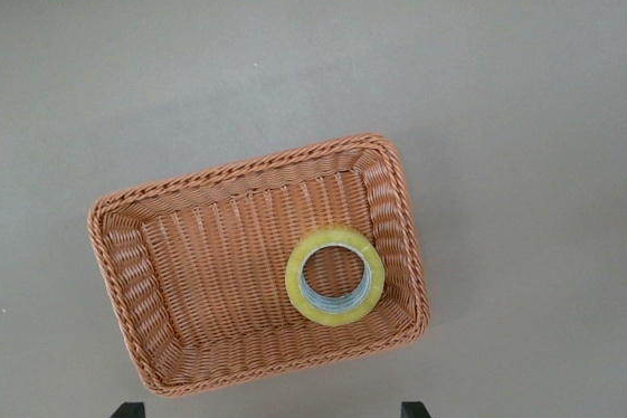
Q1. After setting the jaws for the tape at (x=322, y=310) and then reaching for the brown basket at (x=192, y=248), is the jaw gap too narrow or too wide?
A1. Too narrow.

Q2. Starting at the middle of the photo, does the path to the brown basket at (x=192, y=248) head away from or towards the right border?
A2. Away from.

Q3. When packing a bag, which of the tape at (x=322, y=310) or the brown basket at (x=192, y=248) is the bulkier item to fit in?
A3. The brown basket.

